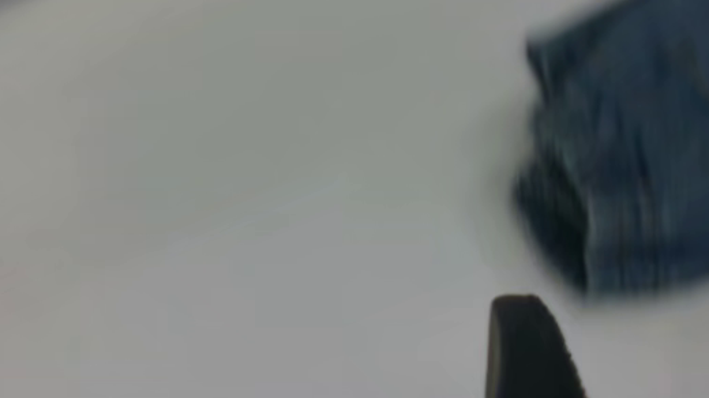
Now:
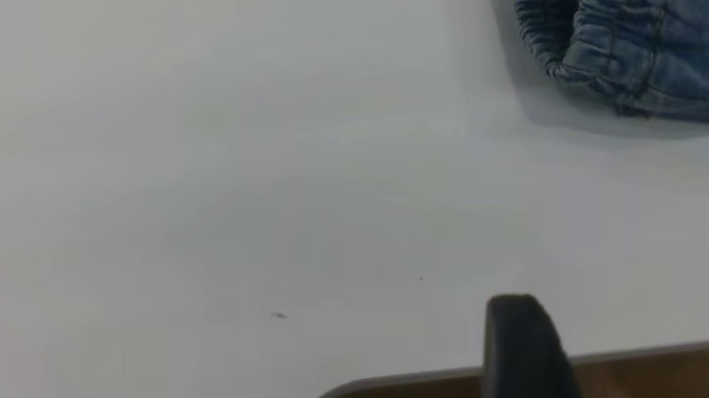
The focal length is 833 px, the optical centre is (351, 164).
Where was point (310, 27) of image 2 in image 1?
[334, 353]
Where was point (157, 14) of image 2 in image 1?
[205, 384]
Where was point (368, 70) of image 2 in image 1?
[396, 375]
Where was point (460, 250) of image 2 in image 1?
out of view
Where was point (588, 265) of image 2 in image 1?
out of view
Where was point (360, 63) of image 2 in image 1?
[387, 371]
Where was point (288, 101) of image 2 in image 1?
out of view
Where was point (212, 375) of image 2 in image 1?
out of view
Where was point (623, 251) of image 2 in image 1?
out of view
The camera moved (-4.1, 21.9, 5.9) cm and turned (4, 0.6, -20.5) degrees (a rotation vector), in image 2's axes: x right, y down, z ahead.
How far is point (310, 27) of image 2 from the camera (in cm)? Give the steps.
Same point in image 1: (334, 353)
Lens distortion: small
Without the rotation = (334, 353) rotated by (-4, -0.6, 20.5) degrees = (248, 394)
Shift in y = 394 - 27 = 367 px
Pixels from centre = 394 - 164 = 230 px
Depth = (focal length * move down - pixels from centre * move ahead) / shift = (833 * 21.9 - 230 * 5.9) / 367 = (18242.7 - 1357) / 367 = 16885.7 / 367 = 46.0 cm
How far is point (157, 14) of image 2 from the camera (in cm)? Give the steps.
Same point in image 1: (205, 384)
Lens distortion: small
Without the rotation = (205, 384) rotated by (-4, -0.6, 20.5) degrees = (114, 378)
Shift in y = 378 - 14 = 364 px
Pixels from centre = 378 - 164 = 214 px
Depth = (focal length * move down - pixels from centre * move ahead) / shift = (833 * 21.9 - 214 * 5.9) / 364 = (18242.7 - 1262.6) / 364 = 16980.1 / 364 = 46.6 cm
